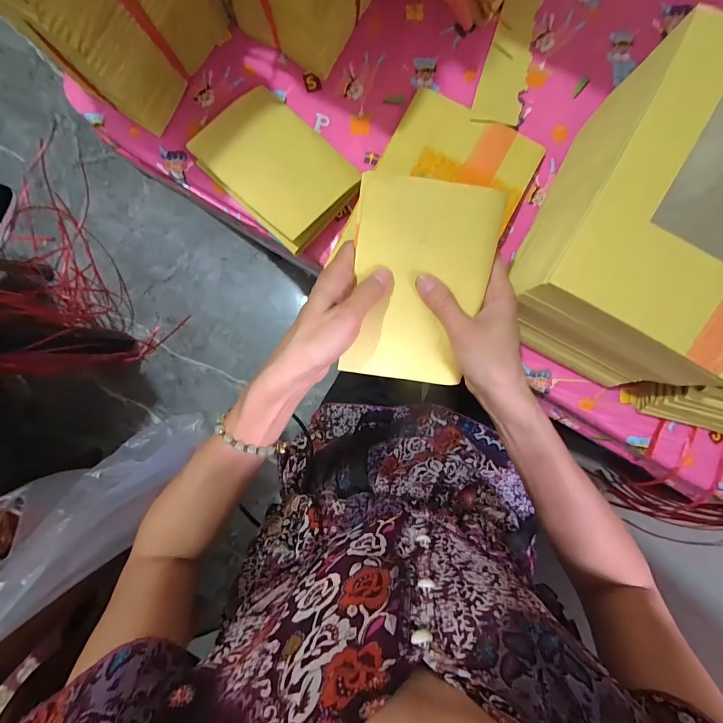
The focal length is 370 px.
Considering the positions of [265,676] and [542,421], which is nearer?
[265,676]

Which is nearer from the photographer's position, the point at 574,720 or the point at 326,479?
the point at 574,720

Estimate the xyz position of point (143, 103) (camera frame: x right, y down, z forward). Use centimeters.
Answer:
(-23.1, -27.4, 38.9)

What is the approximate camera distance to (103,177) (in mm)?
1183

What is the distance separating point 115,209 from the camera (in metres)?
1.194

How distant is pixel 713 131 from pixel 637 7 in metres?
0.298

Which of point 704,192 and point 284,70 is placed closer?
point 704,192

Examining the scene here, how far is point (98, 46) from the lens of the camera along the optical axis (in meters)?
0.318

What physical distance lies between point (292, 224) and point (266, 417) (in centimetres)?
23.2

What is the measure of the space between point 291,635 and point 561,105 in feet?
1.885

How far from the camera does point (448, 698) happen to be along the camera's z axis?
0.609 ft

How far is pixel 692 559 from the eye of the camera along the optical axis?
497 millimetres

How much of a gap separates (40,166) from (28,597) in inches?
51.42

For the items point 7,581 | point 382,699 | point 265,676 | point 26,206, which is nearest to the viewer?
point 382,699

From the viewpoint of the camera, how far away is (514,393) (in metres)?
0.291

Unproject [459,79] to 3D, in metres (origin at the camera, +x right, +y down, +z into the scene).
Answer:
(0.114, -0.328, 0.426)

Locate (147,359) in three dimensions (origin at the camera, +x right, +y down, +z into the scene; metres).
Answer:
(-0.699, -0.007, 1.196)

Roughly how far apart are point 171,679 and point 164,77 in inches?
21.23

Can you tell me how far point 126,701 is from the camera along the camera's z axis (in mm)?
202

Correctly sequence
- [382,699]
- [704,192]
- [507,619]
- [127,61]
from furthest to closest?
[127,61]
[704,192]
[507,619]
[382,699]

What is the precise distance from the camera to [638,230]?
10.23 inches

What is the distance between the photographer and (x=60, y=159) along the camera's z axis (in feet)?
3.899

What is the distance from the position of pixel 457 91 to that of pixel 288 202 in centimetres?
23.6
